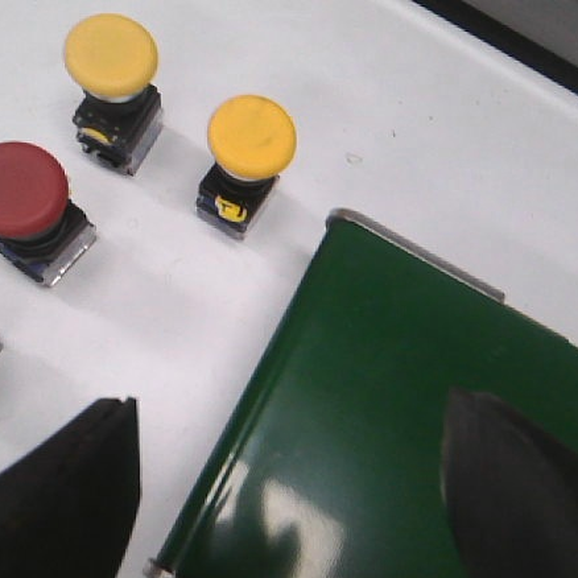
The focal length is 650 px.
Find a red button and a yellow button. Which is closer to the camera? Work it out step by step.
Red button: pixel (13, 181), depth ≈ 24.7 cm
Yellow button: pixel (251, 128), depth ≈ 27.3 cm
Comparison: 24.7 < 27.3
Closer: red button
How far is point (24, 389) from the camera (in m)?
0.297
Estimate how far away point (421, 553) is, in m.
0.241
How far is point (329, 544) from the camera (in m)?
0.236
